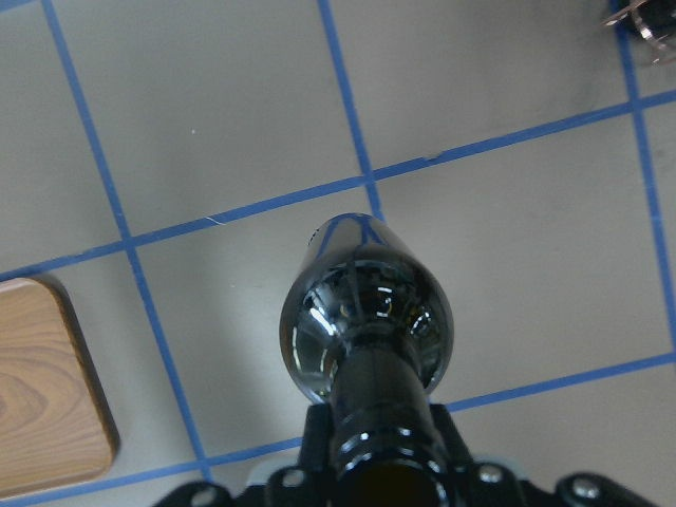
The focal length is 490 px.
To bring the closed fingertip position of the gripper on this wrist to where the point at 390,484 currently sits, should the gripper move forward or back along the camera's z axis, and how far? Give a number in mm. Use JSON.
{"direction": "back", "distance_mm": 46}

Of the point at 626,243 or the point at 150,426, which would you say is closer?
the point at 626,243

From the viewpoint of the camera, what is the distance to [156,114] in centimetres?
45.3

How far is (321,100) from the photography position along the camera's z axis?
0.443 metres

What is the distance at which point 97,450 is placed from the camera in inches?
20.10

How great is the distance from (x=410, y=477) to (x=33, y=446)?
1.807 feet

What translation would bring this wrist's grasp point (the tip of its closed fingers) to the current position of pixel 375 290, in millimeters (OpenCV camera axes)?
(1, -44, 30)

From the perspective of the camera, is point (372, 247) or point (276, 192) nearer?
point (372, 247)

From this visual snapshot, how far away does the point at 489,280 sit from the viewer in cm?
46.2

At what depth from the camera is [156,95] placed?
17.71 inches

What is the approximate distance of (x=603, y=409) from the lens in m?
0.477

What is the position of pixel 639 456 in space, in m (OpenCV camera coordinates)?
(0.294, 0.206, 0.483)

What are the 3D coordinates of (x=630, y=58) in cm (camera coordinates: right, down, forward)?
(24.9, -16.7, 42.4)

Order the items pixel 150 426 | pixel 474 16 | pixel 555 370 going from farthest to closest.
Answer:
1. pixel 150 426
2. pixel 555 370
3. pixel 474 16

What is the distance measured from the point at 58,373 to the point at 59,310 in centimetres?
7.1

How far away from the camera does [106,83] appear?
0.450 metres

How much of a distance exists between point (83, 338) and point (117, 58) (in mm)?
275

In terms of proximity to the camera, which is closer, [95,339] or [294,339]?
[294,339]

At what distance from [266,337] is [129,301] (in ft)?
0.462

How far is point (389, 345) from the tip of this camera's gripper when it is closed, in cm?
2.9

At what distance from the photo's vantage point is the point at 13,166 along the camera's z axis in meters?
0.468

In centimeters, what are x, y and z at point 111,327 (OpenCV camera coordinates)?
(-23.4, 7.8, 49.0)

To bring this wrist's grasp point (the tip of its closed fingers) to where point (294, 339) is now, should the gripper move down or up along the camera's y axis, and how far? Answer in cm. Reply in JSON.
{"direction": "up", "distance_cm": 2.4}

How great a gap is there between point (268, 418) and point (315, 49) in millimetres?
360

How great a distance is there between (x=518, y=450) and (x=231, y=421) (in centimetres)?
29.0

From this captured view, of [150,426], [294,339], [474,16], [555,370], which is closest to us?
[294,339]

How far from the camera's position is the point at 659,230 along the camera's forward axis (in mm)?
447
